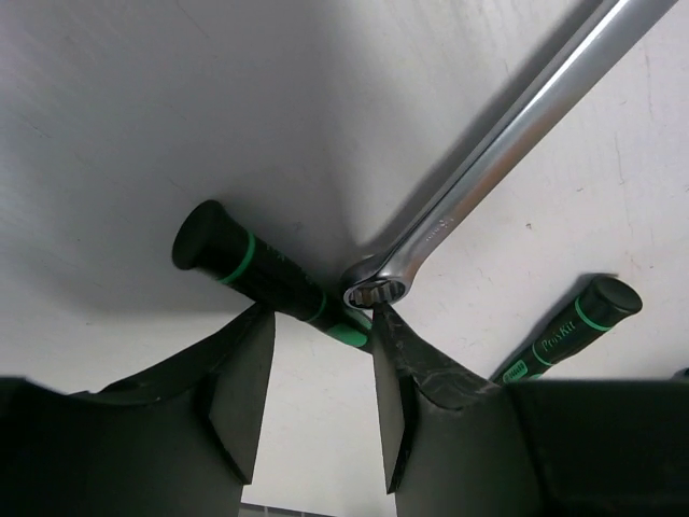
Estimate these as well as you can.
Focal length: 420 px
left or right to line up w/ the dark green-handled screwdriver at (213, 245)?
left
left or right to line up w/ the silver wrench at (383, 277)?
right
